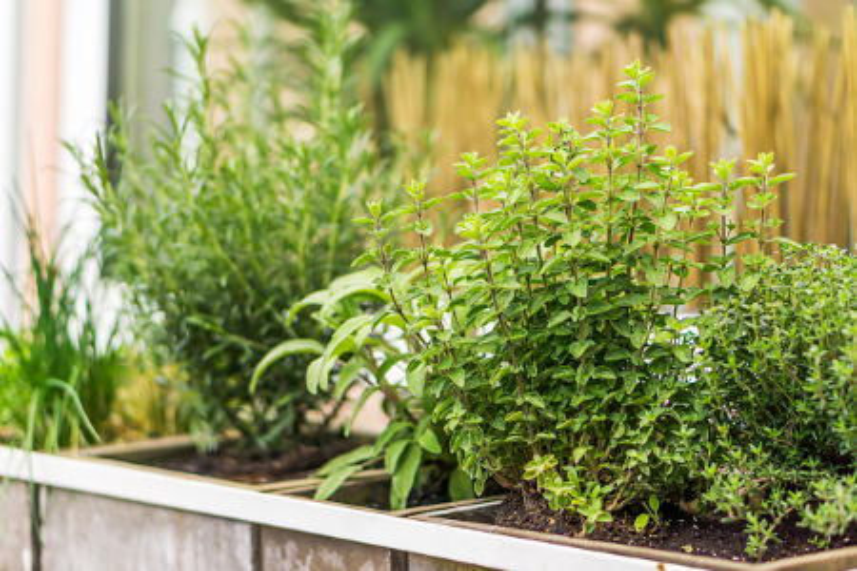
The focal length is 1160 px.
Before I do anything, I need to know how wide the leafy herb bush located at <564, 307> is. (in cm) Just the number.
29
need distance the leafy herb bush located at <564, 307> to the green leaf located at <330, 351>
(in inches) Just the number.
7
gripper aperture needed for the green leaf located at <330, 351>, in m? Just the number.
0.02
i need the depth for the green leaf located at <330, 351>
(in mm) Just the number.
809
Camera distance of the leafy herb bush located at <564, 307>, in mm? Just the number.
779
